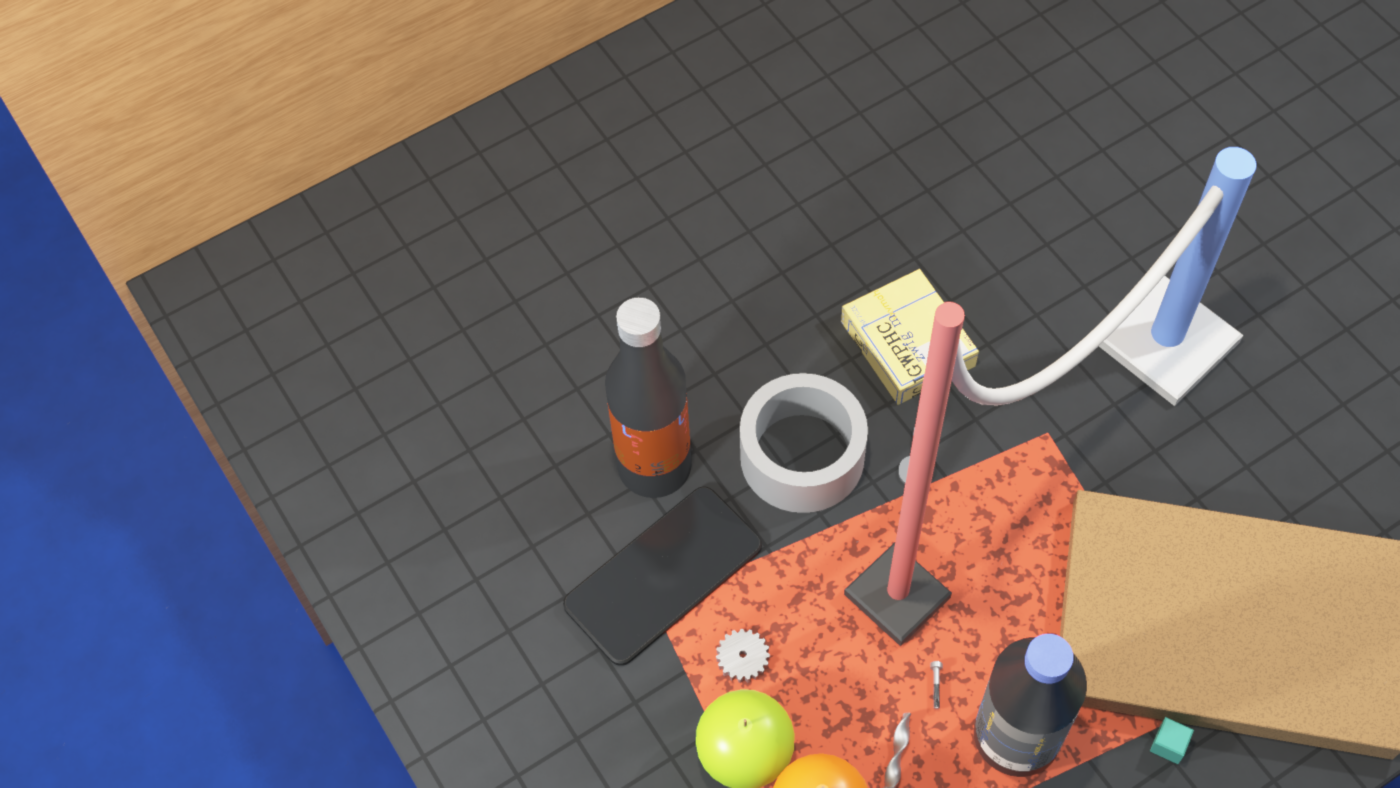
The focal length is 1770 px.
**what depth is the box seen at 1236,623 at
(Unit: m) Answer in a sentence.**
Seen from the camera, the box seen at 1236,623 lies at a depth of 1.33 m.

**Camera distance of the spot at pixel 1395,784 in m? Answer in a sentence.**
In this image, the depth of the spot at pixel 1395,784 is roughly 2.17 m.

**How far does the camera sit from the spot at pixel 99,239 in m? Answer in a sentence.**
The z-distance from the camera to the spot at pixel 99,239 is 1.47 m.

